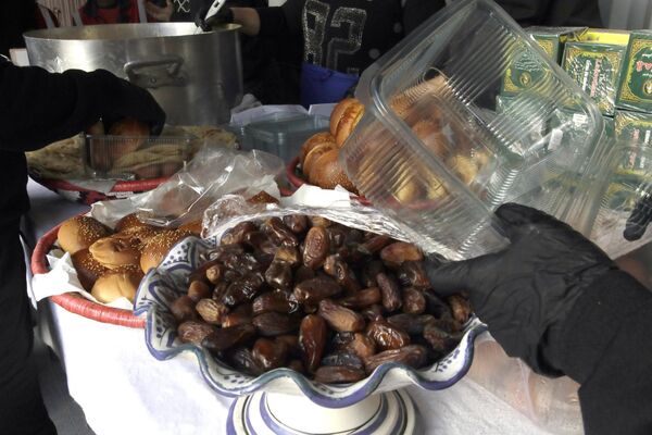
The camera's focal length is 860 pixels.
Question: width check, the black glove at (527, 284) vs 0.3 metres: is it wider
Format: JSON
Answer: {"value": false}

